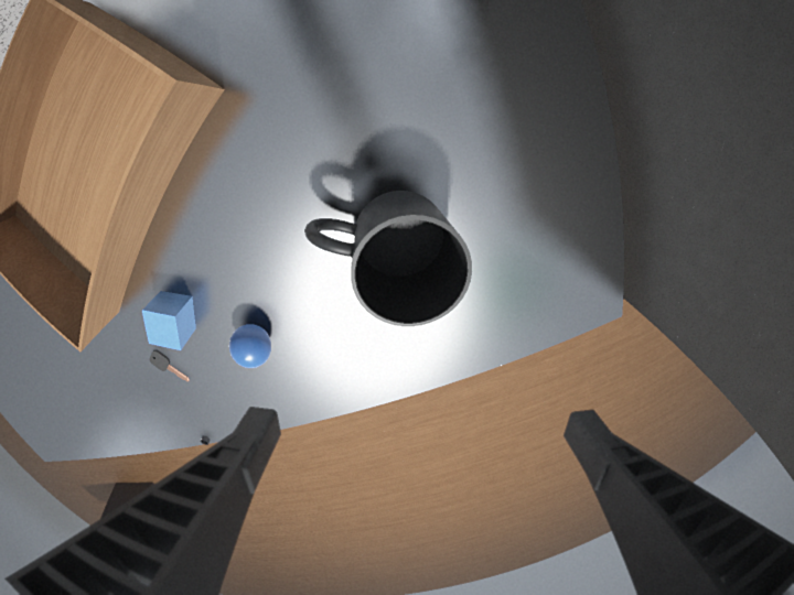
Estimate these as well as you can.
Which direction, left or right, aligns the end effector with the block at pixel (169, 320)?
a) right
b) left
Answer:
b)
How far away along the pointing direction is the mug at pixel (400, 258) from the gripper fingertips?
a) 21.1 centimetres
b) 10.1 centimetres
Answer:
a)
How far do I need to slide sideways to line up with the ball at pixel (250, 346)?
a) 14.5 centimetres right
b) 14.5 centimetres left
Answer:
b)
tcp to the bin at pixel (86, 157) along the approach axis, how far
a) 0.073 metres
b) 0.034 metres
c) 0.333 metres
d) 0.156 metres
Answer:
d)
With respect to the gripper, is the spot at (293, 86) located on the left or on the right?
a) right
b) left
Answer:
b)
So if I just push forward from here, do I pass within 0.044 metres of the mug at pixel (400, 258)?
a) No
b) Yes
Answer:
b)
